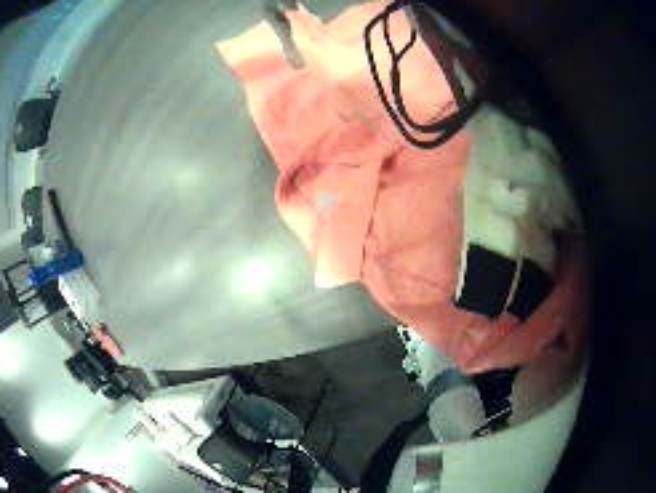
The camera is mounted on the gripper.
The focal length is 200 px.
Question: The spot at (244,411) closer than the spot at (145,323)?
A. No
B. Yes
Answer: A

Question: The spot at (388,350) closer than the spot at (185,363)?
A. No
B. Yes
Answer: A

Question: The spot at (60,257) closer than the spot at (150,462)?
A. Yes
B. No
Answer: A

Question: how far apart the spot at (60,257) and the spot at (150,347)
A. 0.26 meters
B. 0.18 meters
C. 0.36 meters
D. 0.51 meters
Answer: D

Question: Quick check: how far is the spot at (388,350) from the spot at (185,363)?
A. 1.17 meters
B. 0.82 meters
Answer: A

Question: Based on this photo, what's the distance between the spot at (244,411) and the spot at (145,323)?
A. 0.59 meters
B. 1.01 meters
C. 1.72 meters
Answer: B

